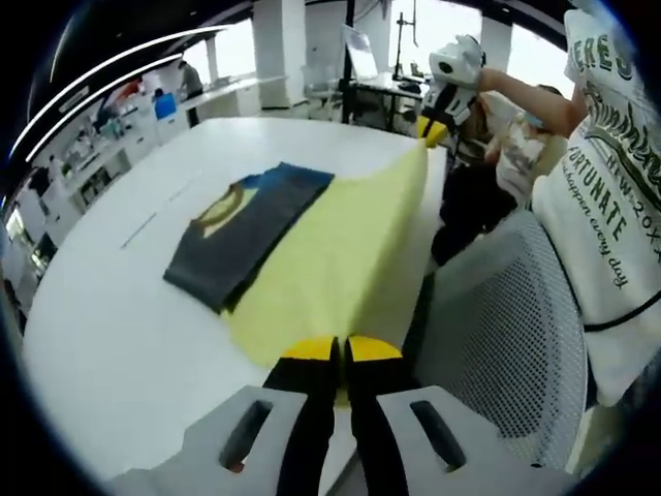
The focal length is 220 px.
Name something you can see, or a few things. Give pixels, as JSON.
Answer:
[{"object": "white table", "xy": [114, 311]}, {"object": "pale yellow template sheet", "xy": [331, 253]}]

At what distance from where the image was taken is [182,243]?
317 millimetres

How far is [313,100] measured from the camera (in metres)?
3.050

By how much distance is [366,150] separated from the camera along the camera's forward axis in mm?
544

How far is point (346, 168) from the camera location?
472mm

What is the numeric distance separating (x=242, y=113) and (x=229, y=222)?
9.425 feet

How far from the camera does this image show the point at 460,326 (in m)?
0.187

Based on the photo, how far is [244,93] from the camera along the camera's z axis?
7.312 feet

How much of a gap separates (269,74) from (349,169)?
4.404 meters

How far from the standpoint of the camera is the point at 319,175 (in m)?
0.429

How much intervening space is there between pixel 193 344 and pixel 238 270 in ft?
0.400

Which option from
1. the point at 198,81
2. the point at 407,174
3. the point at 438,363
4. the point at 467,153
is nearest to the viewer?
the point at 438,363

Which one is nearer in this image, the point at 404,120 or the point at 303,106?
the point at 404,120

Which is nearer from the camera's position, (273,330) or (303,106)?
(273,330)

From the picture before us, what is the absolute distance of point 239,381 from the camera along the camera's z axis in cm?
19.0

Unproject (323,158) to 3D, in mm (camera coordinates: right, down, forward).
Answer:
(-40, -208, 507)

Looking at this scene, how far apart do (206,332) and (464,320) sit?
0.982 feet

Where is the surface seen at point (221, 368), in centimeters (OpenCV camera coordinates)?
(-13.8, 14.4, 19.8)
